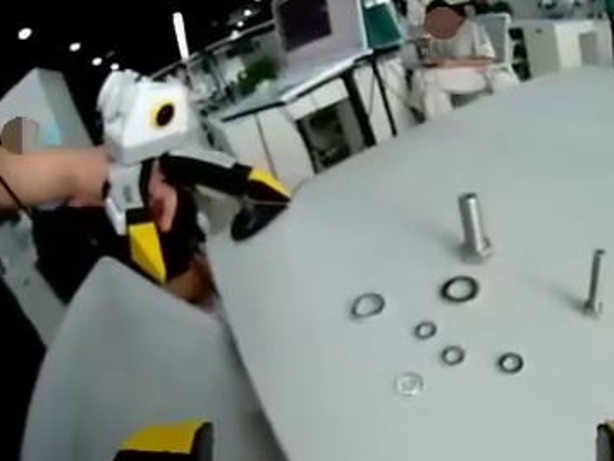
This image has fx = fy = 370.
which one is more distant the point at (343, 454) or the point at (599, 95)

the point at (599, 95)

Guess how far the point at (327, 71) is from the lens. Use metres.

0.712 metres

Can you tell if the point at (224, 59) is closer to the camera than the point at (370, 343)? (Y/N)

N

Tell me the distance from the viewpoint to the point at (527, 293). Use metres.

0.260 metres

What's the distance to the point at (599, 210) from the camera position in metres?

0.298 metres

I want to know how far the point at (343, 454) is from the point at (224, 59). Use metres.

4.686 metres

